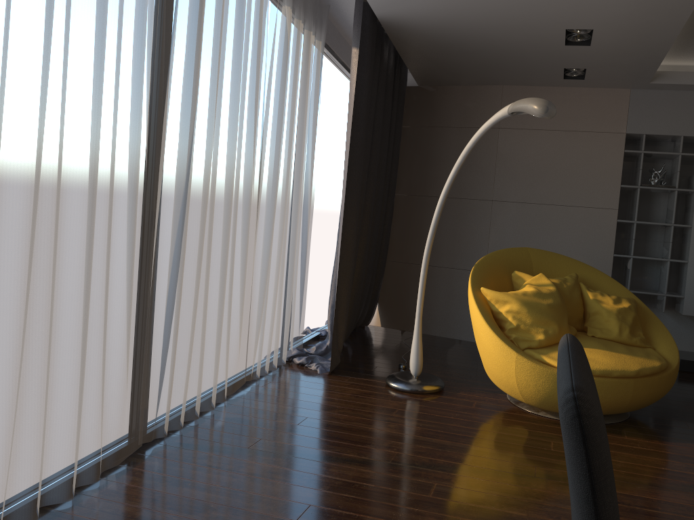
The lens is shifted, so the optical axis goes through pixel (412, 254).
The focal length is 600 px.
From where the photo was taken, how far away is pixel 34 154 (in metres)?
1.83

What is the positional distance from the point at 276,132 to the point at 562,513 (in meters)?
2.69

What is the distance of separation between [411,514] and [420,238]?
3949mm

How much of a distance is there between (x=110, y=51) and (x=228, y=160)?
1.00m

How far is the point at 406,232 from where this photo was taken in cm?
611

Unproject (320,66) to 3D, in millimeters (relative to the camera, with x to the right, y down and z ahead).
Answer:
(-689, -1418, 4489)

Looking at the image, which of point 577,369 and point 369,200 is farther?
point 369,200

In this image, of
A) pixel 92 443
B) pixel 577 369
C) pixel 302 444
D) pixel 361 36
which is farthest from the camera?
pixel 361 36

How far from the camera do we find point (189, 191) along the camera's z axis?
2.79m

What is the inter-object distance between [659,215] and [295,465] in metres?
4.44

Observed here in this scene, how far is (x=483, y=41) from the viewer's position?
14.5ft

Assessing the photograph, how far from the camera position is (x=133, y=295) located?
2.48 metres

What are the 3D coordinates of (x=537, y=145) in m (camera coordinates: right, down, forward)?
(1.18, -1.02, 5.63)

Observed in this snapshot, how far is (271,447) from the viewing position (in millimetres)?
2814

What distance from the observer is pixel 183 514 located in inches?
84.2

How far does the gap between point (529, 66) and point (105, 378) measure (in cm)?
400

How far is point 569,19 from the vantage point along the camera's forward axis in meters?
3.83

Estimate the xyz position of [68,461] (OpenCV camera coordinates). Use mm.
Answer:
(-1227, 740, 2126)

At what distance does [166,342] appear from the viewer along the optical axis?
268 centimetres

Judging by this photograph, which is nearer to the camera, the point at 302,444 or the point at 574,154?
the point at 302,444

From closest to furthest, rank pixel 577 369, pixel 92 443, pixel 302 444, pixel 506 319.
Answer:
1. pixel 577 369
2. pixel 92 443
3. pixel 302 444
4. pixel 506 319

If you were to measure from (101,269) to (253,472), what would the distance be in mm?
1042
